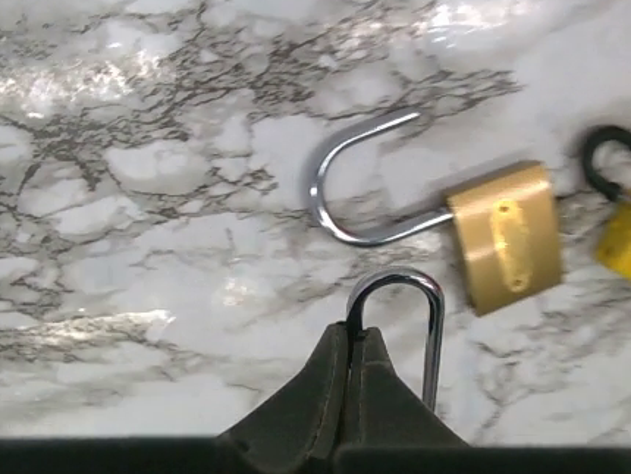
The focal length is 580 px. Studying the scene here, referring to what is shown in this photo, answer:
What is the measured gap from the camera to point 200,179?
0.831ft

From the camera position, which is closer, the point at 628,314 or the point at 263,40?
the point at 263,40

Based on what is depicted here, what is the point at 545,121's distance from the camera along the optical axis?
0.891ft

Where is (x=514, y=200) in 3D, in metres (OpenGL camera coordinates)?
(0.093, 0.017, -0.262)

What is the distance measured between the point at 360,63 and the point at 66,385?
19.4cm

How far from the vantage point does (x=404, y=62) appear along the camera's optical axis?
25.3cm

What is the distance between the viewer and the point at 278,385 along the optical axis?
11.29 inches

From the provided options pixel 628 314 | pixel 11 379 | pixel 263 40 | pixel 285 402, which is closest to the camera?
pixel 285 402

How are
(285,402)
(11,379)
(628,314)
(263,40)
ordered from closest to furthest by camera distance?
(285,402)
(263,40)
(11,379)
(628,314)

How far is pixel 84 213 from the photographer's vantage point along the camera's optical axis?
9.82 inches

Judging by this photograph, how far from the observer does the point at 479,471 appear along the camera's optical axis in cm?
3.1

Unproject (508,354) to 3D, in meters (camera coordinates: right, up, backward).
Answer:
(0.107, -0.065, -0.305)

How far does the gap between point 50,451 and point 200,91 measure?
0.729 feet

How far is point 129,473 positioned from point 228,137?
0.225 meters

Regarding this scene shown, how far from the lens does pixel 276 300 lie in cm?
27.4

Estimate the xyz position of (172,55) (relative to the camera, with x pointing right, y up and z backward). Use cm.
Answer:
(-5.6, 7.2, -23.8)

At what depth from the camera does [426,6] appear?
9.78 inches

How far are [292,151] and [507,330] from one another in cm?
15.0

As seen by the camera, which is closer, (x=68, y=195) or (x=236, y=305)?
(x=68, y=195)

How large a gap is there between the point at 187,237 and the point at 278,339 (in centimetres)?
6.6

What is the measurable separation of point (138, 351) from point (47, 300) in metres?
0.044

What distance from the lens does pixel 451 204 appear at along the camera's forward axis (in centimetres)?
26.1

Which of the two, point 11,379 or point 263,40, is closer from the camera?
point 263,40
